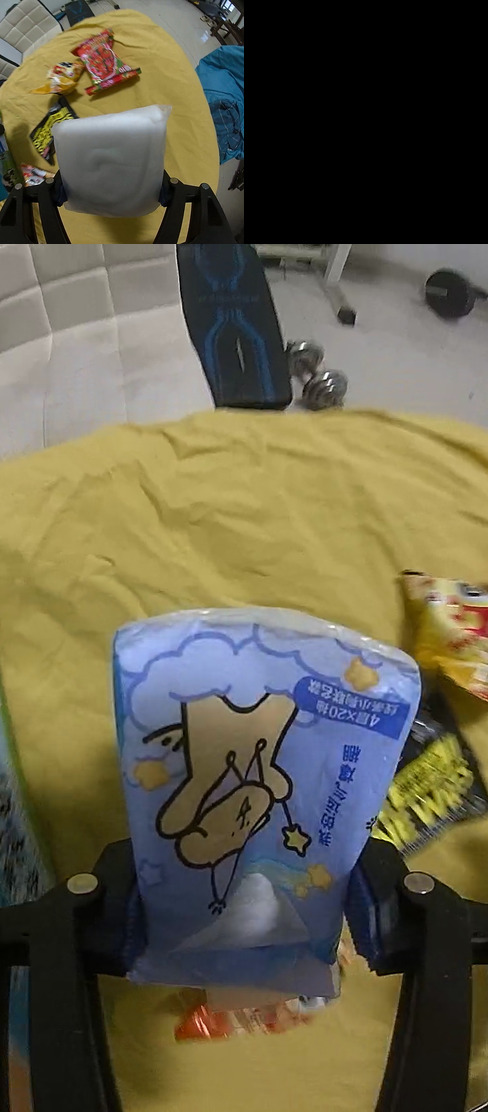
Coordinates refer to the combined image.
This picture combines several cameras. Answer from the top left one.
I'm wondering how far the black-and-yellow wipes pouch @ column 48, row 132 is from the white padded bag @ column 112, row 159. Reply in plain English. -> The estimated distance from the black-and-yellow wipes pouch @ column 48, row 132 to the white padded bag @ column 112, row 159 is 160 mm.
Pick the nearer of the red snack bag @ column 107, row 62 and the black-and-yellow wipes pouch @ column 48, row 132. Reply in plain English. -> Between the red snack bag @ column 107, row 62 and the black-and-yellow wipes pouch @ column 48, row 132, the one more in the foreground is the red snack bag.
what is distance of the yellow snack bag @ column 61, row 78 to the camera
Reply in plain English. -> In camera coordinates, the yellow snack bag @ column 61, row 78 has a depth of 155 mm.
